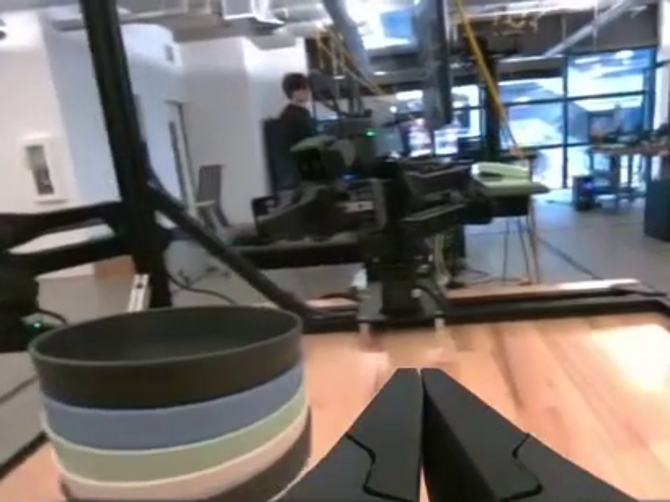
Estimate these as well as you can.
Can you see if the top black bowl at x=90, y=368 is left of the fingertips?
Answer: Yes
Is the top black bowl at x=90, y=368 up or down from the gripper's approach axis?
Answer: down
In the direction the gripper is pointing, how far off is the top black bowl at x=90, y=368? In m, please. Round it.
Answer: 0.12
